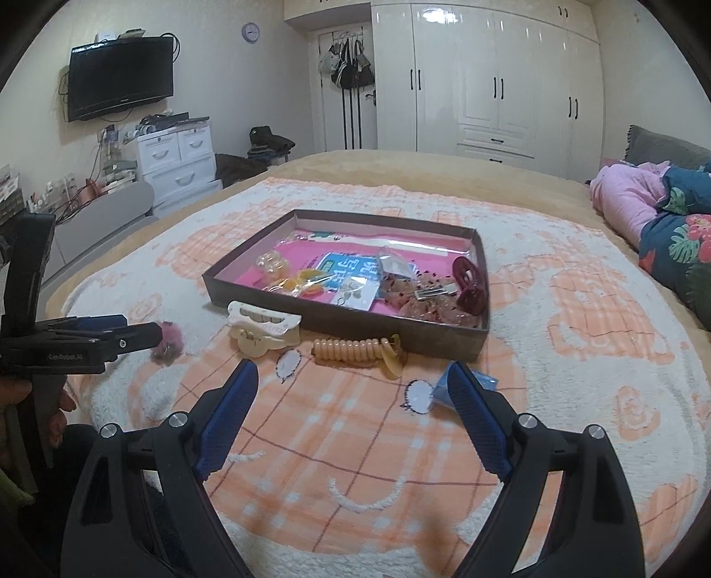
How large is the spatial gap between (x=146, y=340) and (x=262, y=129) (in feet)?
8.57

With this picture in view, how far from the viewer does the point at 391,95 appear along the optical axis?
2.13 metres

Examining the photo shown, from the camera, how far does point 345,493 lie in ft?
0.43

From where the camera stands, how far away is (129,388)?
185mm

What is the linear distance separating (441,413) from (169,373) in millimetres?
234

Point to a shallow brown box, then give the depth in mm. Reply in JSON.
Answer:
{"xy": [249, 262], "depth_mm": 358}

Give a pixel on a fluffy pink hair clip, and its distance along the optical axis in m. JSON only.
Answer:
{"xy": [168, 340], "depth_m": 0.212}

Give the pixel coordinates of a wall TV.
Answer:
(120, 78)

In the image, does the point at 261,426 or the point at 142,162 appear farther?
the point at 142,162

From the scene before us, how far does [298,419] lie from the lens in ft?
0.58

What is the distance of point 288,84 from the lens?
233.7cm

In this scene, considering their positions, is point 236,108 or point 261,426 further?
point 236,108

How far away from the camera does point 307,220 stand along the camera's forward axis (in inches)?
17.63

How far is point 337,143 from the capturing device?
3.10 m

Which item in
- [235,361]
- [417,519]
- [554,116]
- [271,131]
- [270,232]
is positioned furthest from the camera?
[271,131]

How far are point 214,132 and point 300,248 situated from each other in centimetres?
208.6

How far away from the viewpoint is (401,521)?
11.3 cm

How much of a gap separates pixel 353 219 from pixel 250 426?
13.39 inches

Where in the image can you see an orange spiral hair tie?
(356, 349)

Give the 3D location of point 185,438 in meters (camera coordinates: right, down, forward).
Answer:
(-0.049, 0.043, 0.061)

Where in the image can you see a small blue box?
[442,387]

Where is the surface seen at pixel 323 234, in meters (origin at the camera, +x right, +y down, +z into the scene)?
(-0.048, -0.095, 0.439)
